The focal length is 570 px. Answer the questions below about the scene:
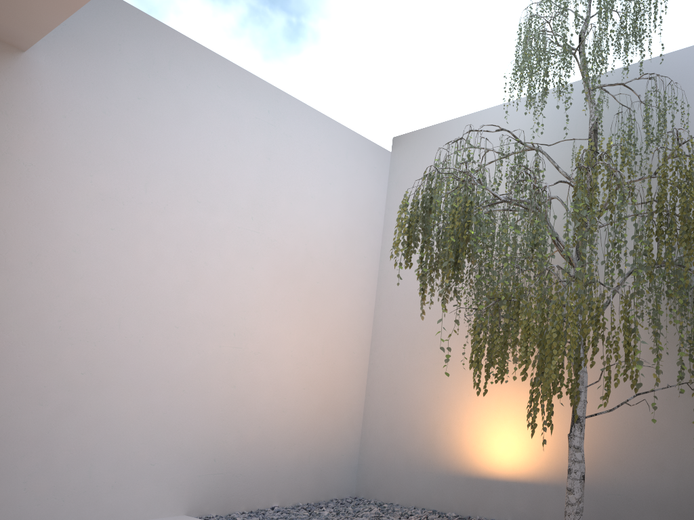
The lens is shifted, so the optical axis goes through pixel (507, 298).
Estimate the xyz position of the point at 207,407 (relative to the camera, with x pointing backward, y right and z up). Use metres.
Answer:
(-3.91, -2.05, -0.75)

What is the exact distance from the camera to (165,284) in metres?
3.72

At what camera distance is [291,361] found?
14.7 feet

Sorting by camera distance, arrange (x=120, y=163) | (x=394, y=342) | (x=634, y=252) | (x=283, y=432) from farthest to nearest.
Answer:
1. (x=394, y=342)
2. (x=283, y=432)
3. (x=120, y=163)
4. (x=634, y=252)

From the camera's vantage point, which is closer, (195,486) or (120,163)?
(120,163)

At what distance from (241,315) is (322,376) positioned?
880mm

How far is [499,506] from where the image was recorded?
164 inches

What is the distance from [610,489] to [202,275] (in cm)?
315

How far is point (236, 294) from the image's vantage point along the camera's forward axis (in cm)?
414

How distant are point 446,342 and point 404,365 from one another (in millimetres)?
488

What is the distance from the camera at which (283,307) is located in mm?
4461

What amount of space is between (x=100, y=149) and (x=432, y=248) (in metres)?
2.17

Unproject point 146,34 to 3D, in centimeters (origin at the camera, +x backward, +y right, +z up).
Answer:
(-371, -238, 172)

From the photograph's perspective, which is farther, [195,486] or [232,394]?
[232,394]

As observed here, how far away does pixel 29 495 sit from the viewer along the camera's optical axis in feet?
10.1

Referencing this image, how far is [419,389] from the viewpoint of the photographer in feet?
15.7

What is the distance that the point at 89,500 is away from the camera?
10.8ft

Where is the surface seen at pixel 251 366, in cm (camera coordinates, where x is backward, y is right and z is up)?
(-421, -188, -50)

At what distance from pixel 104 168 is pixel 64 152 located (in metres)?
0.21

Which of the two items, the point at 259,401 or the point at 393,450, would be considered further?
the point at 393,450

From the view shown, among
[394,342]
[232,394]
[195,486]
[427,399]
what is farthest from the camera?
[394,342]

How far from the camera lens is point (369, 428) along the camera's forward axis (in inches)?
197

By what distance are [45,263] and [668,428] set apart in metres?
3.79
